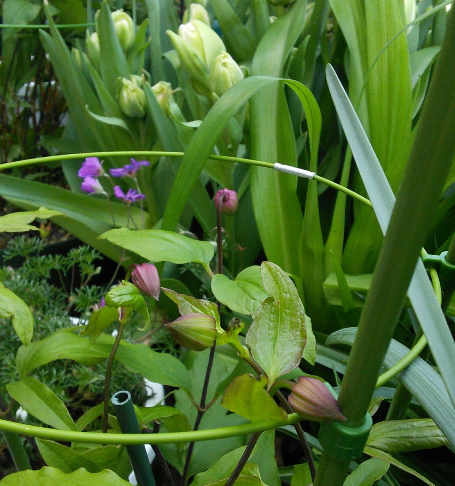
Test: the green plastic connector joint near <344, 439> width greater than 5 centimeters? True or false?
False.
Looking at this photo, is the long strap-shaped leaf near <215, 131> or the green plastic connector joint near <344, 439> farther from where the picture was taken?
The long strap-shaped leaf.
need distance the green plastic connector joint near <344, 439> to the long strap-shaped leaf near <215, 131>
34.3 centimeters.
